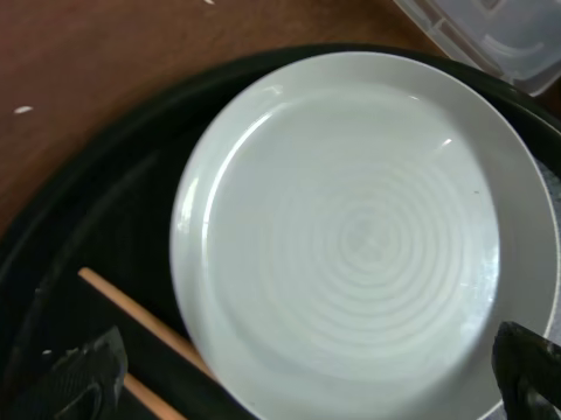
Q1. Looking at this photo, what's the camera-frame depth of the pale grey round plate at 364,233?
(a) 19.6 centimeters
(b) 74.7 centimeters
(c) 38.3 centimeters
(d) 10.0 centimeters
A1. (a) 19.6 centimeters

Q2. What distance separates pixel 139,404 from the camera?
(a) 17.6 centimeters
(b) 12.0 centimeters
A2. (a) 17.6 centimeters

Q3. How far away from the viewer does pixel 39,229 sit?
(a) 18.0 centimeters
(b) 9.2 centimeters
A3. (a) 18.0 centimeters

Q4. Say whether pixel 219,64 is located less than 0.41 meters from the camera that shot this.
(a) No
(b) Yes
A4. (b) Yes

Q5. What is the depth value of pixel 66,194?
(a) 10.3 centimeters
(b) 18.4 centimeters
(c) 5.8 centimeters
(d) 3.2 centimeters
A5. (b) 18.4 centimeters

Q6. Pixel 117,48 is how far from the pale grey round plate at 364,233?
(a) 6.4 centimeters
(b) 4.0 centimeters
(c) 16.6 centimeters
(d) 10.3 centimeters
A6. (c) 16.6 centimeters

